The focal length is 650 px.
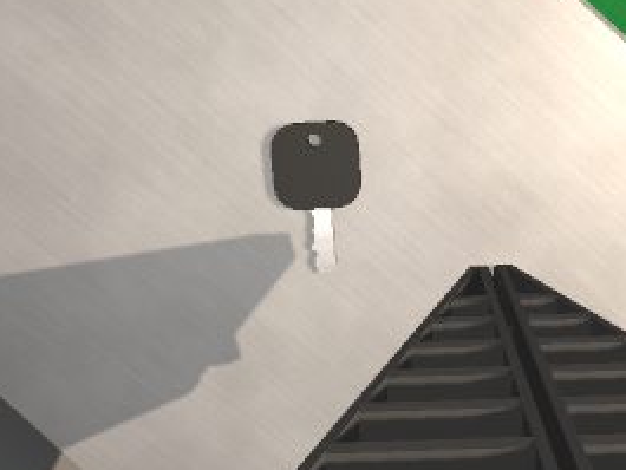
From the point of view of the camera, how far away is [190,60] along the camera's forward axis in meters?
0.20

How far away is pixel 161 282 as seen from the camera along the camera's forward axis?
0.22 meters

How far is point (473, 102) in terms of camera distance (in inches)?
7.50

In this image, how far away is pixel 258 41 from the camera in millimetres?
195

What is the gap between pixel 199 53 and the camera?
19.9 centimetres

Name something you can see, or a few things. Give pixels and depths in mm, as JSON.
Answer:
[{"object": "key", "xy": [317, 175], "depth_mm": 201}]

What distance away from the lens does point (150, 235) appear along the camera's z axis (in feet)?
0.71

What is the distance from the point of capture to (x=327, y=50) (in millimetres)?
193

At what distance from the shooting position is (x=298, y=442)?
23.2cm
